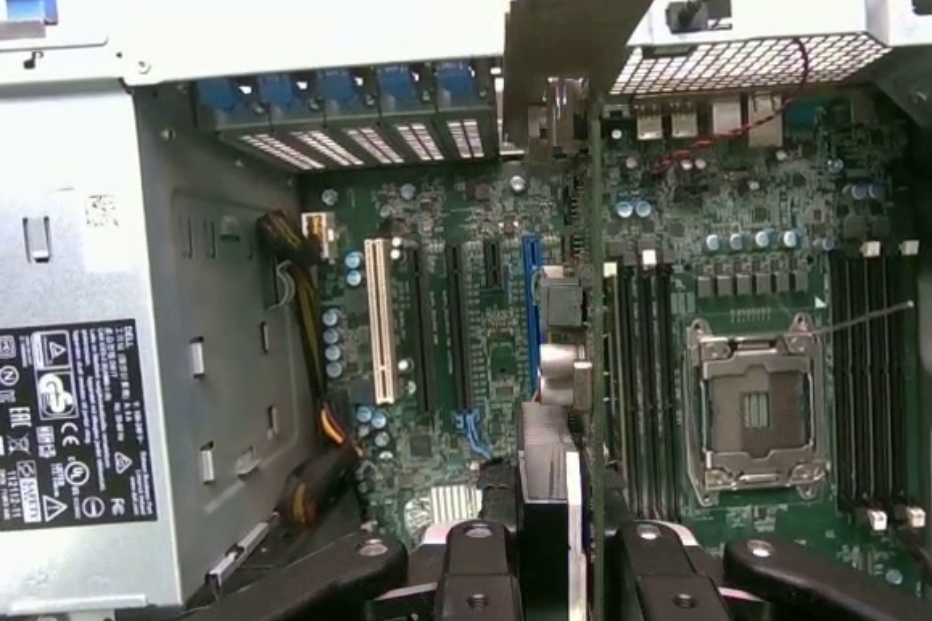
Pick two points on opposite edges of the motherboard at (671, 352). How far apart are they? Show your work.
Actual span ≈ 31.8 cm
Endpoints: (325, 371), (915, 340)
Span in the image = √((915 − 325)² + (371 − 340)²) = 591 px
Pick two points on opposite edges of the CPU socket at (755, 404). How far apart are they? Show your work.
Actual span ≈ 8.3 cm
Endpoints: (751, 335), (760, 487)
Span in the image = √((760 − 751)² + (487 − 335)²) = 152 px
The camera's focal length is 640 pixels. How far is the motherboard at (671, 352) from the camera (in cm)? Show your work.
Depth = focal length × actual span ÷ span in the image = 640 × 31.8 ÷ 591 = 34.4 cm
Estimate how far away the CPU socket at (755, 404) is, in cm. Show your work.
Depth = focal length × actual span ÷ span in the image = 640 × 8.3 ÷ 152 = 34.9 cm
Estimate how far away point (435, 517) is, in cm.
34.1
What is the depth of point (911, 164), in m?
0.336
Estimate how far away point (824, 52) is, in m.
0.252
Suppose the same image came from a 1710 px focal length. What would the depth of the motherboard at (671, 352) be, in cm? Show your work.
Depth = focal length × actual span ÷ span in the image = 1710 × 31.8 ÷ 591 = 92.0 cm
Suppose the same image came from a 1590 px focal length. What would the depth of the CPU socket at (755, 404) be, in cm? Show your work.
Depth = focal length × actual span ÷ span in the image = 1590 × 8.3 ÷ 152 = 86.8 cm
